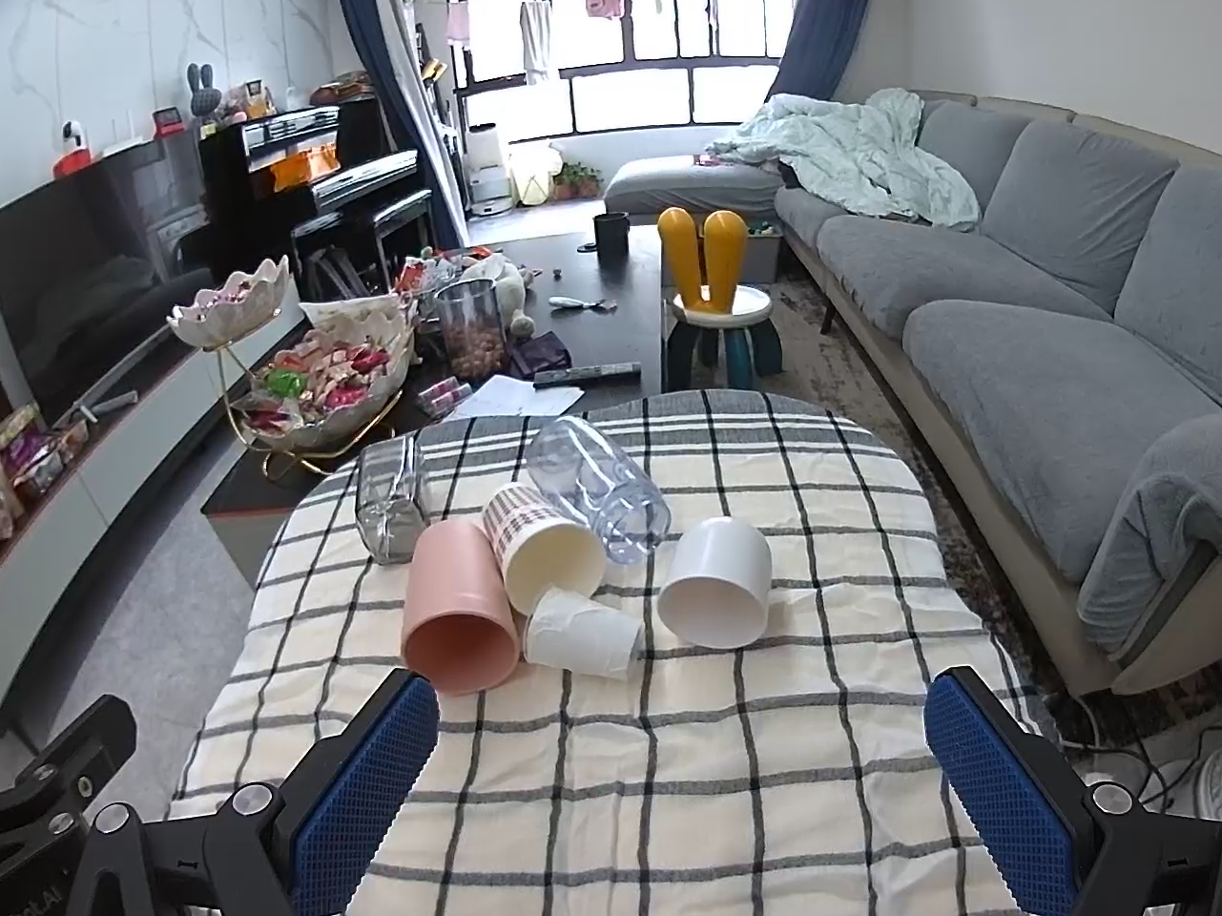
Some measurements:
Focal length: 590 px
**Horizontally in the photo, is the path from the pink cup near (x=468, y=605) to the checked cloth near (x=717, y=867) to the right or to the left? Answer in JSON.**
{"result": "right"}

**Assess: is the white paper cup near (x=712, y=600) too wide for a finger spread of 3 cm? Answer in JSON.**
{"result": true}

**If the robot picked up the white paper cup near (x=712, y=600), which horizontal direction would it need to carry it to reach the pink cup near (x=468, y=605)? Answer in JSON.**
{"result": "left"}

